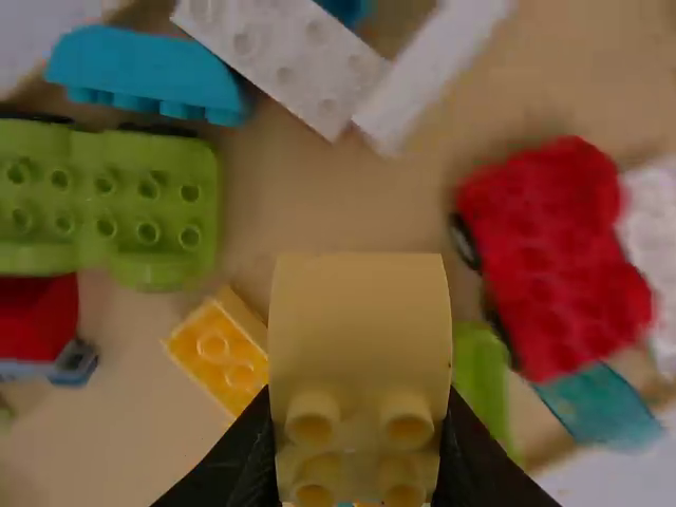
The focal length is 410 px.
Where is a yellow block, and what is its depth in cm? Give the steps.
Pixel: (359, 318)
Edges: (269, 380), (450, 380)
Apparent size = 450 - 269 = 181 px
Real size ≈ 3.3 cm
Depth = focal length × real size / apparent size = 410 × 3.3 / 181 = 7.5 cm
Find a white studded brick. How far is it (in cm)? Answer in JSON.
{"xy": [286, 58], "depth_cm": 12.4}
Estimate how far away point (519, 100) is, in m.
0.158
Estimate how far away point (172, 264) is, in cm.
14.8
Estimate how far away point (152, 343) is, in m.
0.187
